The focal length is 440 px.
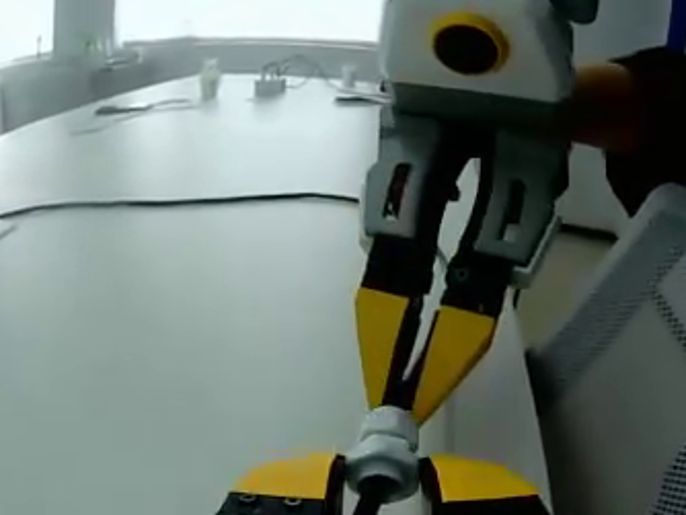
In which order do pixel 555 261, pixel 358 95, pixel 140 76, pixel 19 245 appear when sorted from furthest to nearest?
pixel 140 76, pixel 555 261, pixel 358 95, pixel 19 245

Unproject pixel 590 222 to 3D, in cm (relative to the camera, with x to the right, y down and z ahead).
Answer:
(145.0, -21.0, 225.8)

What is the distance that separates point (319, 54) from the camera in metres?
2.183

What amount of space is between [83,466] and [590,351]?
1.083 ft

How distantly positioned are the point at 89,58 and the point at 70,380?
253.4 cm

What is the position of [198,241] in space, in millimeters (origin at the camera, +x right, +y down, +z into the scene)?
(-149, -17, 428)

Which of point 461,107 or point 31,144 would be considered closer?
point 461,107

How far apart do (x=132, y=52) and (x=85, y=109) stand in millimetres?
1524

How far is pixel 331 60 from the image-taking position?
2188mm

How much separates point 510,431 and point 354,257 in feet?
0.752

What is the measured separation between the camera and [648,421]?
18.6cm

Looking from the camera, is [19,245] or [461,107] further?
[19,245]

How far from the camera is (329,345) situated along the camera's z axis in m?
0.304

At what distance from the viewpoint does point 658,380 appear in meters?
0.194

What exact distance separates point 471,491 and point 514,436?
0.579 feet

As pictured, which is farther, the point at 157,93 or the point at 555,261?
the point at 555,261

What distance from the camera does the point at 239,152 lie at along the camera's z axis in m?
0.706

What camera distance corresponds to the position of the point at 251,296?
349mm

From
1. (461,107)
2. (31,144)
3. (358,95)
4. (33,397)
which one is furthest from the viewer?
(358,95)

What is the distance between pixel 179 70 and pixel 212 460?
2643 mm

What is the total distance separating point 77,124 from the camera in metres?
0.938

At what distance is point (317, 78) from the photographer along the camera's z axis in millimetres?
1754

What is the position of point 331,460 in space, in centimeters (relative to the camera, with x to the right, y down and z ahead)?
(-0.4, 5.5, 10.8)
